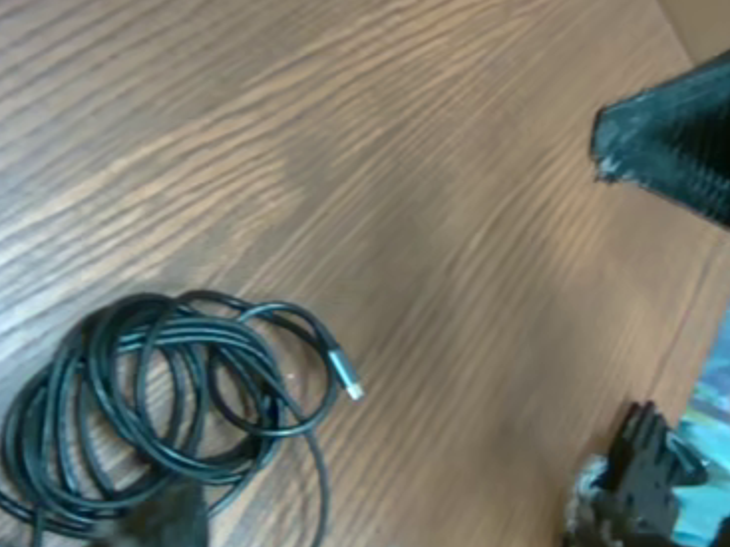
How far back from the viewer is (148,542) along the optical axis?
72mm

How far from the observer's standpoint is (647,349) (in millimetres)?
545

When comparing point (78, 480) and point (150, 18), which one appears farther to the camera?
point (150, 18)

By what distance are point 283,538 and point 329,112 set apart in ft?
0.816

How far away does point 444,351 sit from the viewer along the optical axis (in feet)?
1.369

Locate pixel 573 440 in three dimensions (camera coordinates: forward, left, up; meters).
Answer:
(0.468, -0.155, -0.124)

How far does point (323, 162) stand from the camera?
396 millimetres

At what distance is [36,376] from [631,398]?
0.433m

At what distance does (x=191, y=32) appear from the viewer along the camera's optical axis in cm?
36.6

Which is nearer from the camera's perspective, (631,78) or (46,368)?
(46,368)

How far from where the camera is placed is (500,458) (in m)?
0.424

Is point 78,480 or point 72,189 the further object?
point 72,189

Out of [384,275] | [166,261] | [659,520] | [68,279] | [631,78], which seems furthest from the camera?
[631,78]

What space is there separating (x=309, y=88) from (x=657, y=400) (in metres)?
0.385

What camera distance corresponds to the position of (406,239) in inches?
16.54

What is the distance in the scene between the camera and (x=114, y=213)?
32.1cm

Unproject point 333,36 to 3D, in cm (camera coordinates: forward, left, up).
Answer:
(42.3, 2.0, 15.3)

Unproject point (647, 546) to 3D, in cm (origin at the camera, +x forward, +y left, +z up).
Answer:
(7.1, -3.2, -3.1)

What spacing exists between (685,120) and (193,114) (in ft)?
0.838

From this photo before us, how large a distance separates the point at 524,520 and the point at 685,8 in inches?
22.66

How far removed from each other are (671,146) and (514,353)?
0.282 m

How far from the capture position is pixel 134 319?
0.297m

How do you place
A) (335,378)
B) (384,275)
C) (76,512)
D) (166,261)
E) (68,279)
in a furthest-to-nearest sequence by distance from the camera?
(384,275), (335,378), (166,261), (68,279), (76,512)
